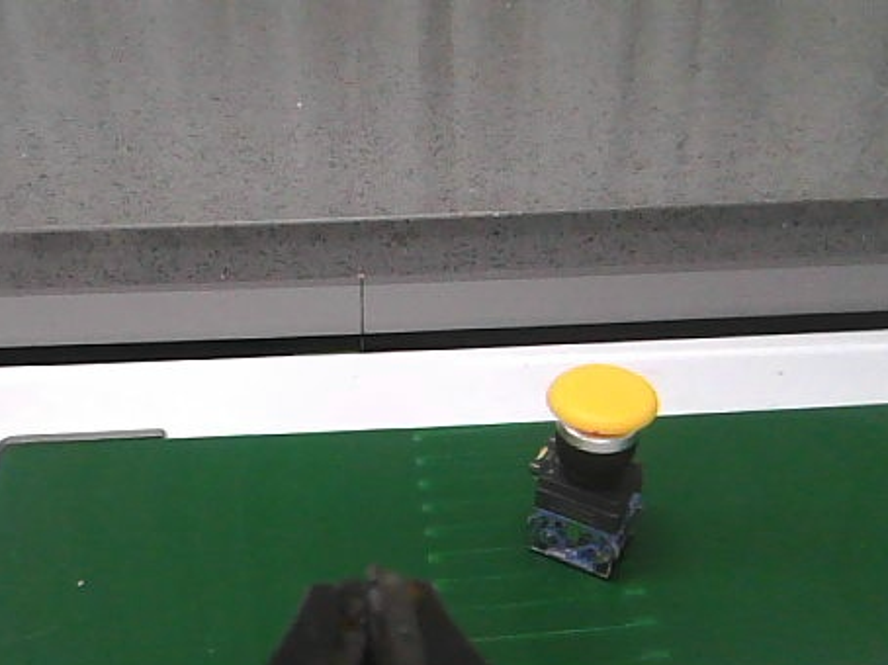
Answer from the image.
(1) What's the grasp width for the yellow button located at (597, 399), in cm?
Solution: I'd say 3.9 cm.
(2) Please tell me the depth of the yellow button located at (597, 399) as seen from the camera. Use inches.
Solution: That's 14.0 in.
